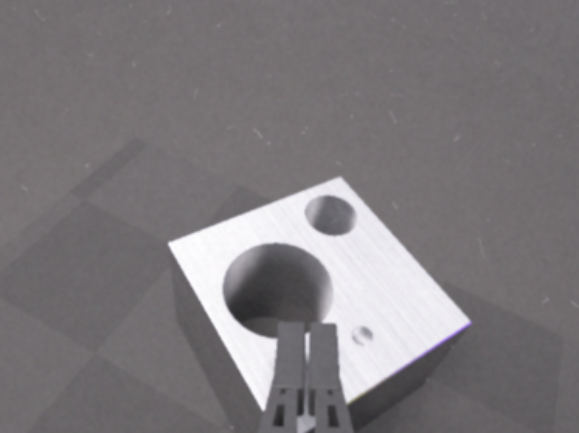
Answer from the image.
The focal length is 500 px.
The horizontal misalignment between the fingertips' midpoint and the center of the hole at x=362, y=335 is 0.8 in.
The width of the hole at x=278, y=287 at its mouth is 1.5 in.
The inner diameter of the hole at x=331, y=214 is 0.8 in.
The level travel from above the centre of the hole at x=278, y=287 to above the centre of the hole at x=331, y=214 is 1.5 in.
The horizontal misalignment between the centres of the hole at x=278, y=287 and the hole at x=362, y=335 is 1.2 in.
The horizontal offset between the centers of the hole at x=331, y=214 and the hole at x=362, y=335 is 2.0 in.
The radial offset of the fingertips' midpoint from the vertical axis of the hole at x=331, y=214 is 2.2 in.
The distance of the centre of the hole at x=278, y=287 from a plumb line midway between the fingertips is 0.9 in.
